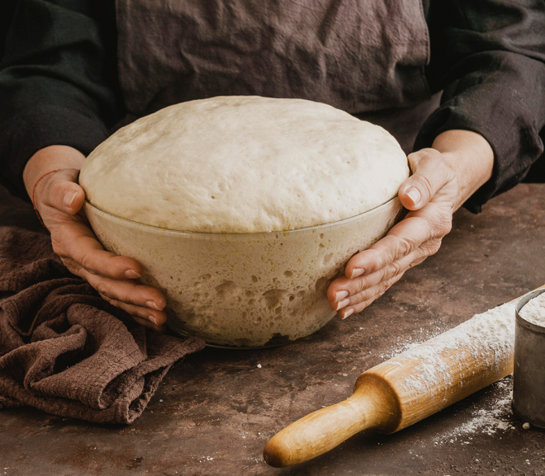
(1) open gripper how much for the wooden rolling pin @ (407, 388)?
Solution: Roughly 47mm
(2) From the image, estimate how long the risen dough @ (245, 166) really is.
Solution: Roughly 246mm
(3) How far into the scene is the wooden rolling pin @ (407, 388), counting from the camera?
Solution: Roughly 536mm
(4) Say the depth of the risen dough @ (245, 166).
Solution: Roughly 587mm
